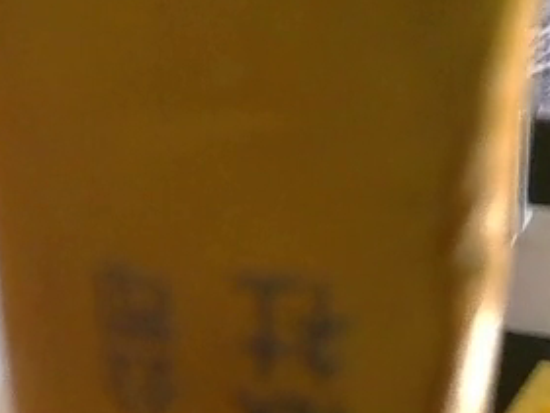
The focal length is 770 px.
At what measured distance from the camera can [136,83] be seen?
0.05 metres

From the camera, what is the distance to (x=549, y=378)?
6.29 inches

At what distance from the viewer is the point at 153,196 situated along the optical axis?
4.7 cm

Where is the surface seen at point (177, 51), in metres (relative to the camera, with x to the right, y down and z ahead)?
(-0.006, -0.009, 0.046)

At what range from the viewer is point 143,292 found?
0.158 ft

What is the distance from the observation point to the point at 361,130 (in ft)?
0.15

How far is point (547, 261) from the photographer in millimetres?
216

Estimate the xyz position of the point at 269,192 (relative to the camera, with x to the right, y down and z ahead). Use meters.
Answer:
(0.000, -0.001, 0.047)

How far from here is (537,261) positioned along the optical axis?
0.22 m

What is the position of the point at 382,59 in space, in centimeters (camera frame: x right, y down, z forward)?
(0.6, -0.8, 4.5)

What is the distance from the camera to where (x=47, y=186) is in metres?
0.05

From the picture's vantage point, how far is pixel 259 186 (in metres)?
0.05
